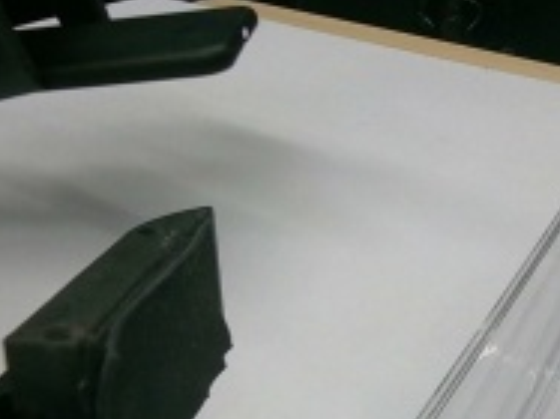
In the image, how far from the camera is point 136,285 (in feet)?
0.257

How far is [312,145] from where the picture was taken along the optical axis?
414mm

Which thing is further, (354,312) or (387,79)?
(387,79)

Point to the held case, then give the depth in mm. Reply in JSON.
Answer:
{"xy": [82, 49], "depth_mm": 303}

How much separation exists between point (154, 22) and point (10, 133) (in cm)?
17.9

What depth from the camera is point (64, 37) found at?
319 millimetres

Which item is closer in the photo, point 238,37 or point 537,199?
point 238,37

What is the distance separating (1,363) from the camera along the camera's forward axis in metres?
0.276

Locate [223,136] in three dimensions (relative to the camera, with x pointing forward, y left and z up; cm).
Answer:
(43.3, 3.4, 4.7)

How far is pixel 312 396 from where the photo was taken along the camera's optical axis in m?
0.242

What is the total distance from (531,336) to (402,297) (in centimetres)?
5.9

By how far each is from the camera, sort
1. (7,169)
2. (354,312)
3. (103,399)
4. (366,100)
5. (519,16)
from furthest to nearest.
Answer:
1. (519,16)
2. (366,100)
3. (7,169)
4. (354,312)
5. (103,399)

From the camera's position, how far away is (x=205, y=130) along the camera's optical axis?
0.441 m

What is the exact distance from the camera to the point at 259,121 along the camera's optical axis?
44.7 centimetres

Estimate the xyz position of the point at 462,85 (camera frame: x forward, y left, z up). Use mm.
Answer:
(479, -139, 95)

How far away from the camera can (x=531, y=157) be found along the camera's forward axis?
37.6 centimetres

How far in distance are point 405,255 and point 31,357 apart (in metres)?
0.254

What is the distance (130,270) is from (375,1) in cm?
174.7
